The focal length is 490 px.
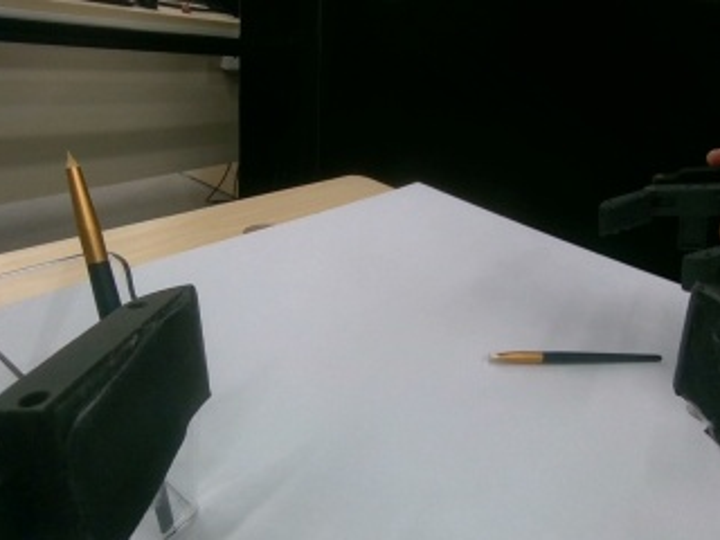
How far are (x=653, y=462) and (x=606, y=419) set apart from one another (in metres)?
0.036

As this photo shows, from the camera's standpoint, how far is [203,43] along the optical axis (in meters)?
1.146

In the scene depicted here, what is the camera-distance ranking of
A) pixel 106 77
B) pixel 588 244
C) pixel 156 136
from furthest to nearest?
pixel 156 136, pixel 106 77, pixel 588 244

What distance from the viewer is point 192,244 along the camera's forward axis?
0.461m

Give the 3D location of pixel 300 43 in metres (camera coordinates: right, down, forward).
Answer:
(-0.164, -0.631, 1.372)

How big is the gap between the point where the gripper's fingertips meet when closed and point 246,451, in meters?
0.169

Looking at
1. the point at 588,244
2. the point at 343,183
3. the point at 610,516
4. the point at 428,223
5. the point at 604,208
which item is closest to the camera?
the point at 610,516

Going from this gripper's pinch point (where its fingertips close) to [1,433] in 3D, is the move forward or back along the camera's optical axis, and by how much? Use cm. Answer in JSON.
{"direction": "back", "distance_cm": 5.7}

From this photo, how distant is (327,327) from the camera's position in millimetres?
344

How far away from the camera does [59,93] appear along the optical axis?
1342mm

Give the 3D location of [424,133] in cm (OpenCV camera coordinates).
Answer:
(17.9, -37.6, 134.2)

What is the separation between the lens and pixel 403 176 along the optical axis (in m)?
1.426

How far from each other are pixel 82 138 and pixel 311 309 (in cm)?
137.8

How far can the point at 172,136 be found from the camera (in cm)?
168.0

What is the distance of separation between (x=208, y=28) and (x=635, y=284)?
1.507 metres

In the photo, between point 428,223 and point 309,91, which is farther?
point 309,91

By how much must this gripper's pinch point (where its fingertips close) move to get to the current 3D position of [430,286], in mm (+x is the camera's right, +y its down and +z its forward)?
(44, 7, 306)

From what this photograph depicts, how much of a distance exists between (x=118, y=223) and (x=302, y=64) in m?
0.895

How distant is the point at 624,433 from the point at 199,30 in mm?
1618

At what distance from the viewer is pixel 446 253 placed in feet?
1.591

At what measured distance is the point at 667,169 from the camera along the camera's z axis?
1.017 metres

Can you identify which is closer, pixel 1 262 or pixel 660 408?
pixel 660 408

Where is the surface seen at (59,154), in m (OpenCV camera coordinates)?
(-0.833, -0.323, 1.408)

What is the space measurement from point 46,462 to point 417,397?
0.833 feet

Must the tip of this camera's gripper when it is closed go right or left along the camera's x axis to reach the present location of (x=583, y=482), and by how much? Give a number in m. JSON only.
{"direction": "right", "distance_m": 0.103}

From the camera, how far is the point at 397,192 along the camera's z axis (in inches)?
24.45

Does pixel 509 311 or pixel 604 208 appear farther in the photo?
pixel 509 311
